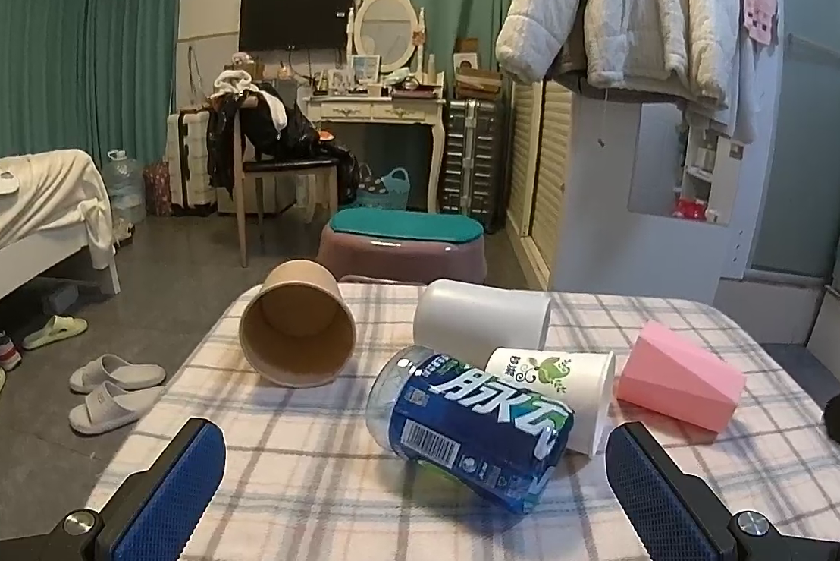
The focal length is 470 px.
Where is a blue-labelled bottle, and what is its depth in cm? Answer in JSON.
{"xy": [474, 428], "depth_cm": 23.4}
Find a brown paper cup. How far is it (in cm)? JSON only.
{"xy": [299, 323], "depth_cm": 41.2}
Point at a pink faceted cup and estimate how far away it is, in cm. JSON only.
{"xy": [679, 382], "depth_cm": 29.8}
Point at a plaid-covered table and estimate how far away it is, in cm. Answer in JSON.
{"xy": [355, 545], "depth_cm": 22.1}
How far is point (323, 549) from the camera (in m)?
0.217
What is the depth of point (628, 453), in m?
0.095
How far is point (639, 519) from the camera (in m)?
0.086
